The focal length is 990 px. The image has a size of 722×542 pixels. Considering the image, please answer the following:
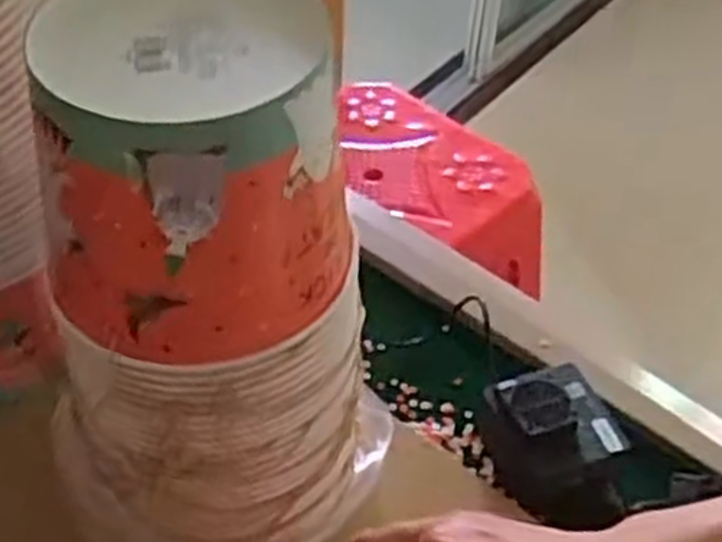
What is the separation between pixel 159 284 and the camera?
0.43m

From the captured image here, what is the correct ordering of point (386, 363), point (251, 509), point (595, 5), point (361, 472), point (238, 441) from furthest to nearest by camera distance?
point (595, 5)
point (386, 363)
point (361, 472)
point (251, 509)
point (238, 441)

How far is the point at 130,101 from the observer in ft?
1.31

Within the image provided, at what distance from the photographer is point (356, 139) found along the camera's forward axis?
116.0cm

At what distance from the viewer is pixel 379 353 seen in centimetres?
74.3

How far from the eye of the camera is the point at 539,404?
64.7 centimetres

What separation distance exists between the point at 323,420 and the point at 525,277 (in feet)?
2.03

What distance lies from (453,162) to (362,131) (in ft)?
0.39

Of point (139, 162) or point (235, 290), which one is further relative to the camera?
point (235, 290)

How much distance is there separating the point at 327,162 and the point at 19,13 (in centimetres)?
18.8

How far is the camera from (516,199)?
3.665 ft

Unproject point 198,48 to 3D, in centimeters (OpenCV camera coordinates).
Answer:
(-7.2, -9.8, 43.3)

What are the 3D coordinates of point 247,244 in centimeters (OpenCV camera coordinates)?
(-5.0, -1.2, 43.1)

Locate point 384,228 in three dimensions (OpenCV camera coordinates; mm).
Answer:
(19, -35, 832)

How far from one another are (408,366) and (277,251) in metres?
0.32

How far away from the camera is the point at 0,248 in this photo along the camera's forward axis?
22.30 inches

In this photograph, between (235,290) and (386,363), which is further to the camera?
(386,363)

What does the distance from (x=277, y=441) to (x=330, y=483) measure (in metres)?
0.10

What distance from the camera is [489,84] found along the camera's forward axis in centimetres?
242.7

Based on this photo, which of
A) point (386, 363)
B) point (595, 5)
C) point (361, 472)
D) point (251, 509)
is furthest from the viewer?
point (595, 5)

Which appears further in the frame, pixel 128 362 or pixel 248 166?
pixel 128 362

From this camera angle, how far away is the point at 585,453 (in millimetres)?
645

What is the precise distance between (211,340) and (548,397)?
0.909 feet
